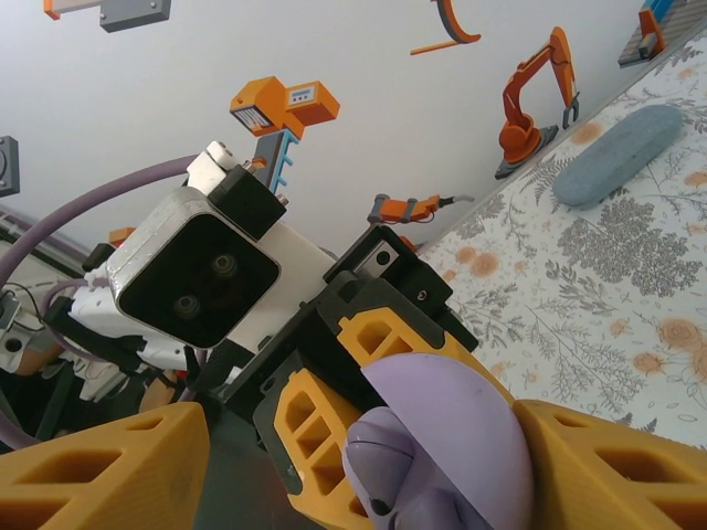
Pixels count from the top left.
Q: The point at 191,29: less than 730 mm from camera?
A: Yes.
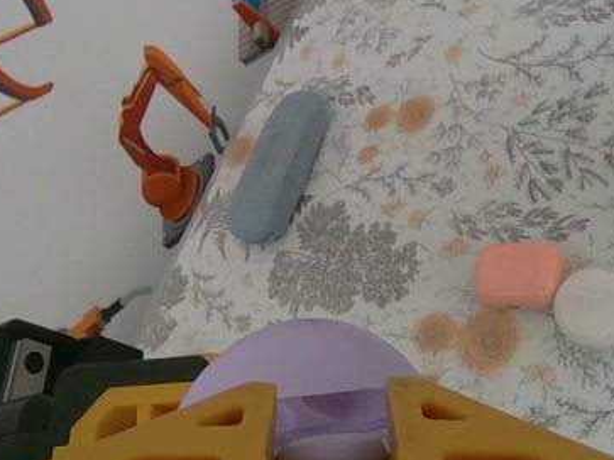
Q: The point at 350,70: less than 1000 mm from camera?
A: Yes.
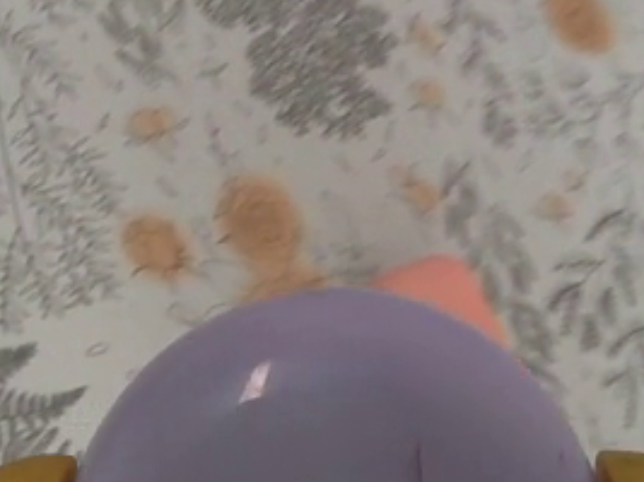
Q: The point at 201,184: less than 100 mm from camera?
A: No.
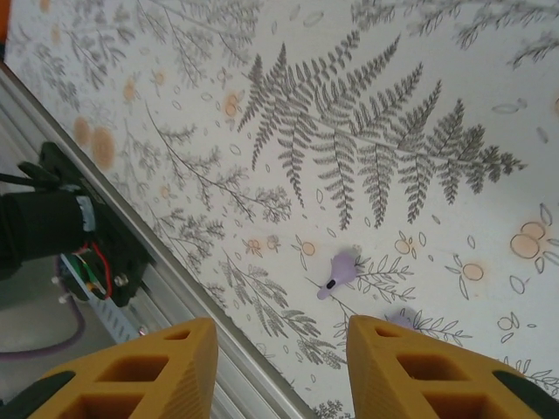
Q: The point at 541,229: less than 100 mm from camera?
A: No.
